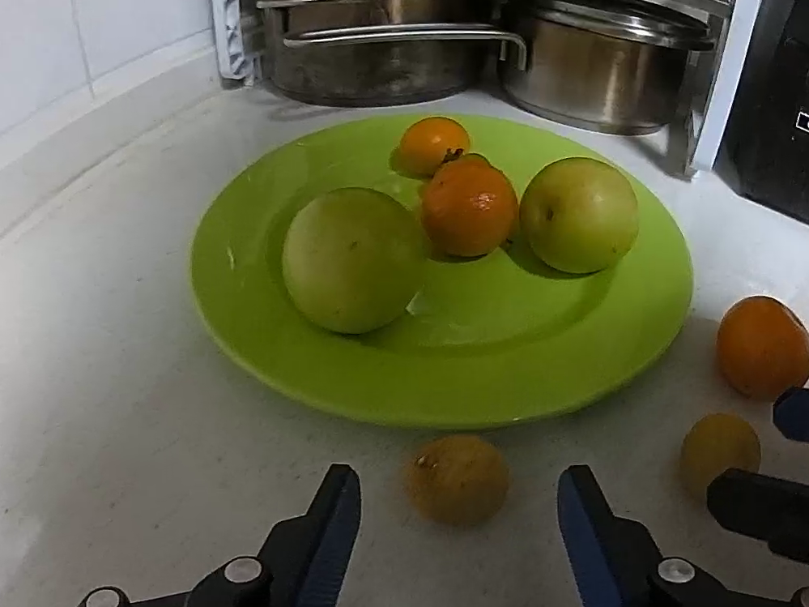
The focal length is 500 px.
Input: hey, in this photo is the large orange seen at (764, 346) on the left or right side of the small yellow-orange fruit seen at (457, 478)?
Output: Right
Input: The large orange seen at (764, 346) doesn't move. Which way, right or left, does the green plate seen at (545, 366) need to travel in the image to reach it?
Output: Right
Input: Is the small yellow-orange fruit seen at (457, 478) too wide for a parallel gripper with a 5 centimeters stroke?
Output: No
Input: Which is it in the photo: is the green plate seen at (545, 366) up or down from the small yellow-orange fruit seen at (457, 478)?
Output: Up
